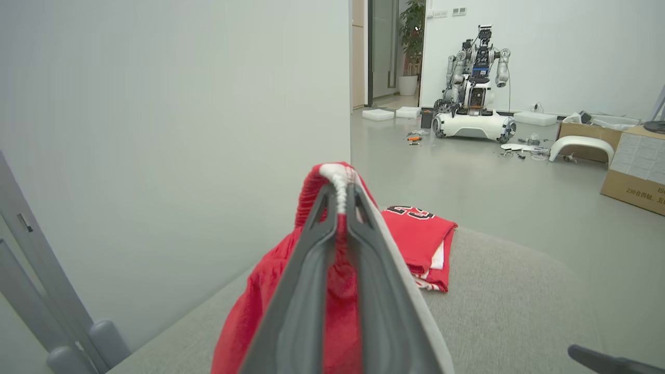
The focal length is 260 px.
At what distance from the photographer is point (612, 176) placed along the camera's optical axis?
1.329 meters

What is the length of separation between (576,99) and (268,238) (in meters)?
3.577

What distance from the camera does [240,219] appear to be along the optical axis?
743mm

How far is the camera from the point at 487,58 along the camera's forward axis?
6.850 ft

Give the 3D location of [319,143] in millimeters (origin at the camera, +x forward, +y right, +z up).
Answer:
(957, -46, 131)

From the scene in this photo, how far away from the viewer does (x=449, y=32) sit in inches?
127.86

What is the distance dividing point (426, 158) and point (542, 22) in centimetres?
227.7

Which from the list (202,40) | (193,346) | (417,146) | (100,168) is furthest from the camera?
(417,146)

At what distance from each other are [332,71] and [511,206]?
1148 mm

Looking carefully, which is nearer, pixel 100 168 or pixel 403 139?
pixel 100 168

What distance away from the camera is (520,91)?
2965mm

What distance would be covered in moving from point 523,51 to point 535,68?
24.5 centimetres

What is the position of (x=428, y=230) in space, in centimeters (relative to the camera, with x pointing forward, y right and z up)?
(47.5, 18.2, -9.9)

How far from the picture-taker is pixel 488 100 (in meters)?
2.150

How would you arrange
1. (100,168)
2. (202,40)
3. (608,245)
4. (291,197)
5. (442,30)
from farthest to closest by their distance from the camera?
(442,30) → (608,245) → (291,197) → (202,40) → (100,168)

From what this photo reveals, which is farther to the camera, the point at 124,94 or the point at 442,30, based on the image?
the point at 442,30

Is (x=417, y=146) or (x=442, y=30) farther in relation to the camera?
(x=442, y=30)

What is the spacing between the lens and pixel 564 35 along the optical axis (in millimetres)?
2542

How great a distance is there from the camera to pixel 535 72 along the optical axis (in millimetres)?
2809

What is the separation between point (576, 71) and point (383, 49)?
2.517 m

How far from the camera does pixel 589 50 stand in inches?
96.70

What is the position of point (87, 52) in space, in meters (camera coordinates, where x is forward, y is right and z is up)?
(0.405, -0.414, 0.213)

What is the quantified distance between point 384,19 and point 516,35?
189.4 centimetres
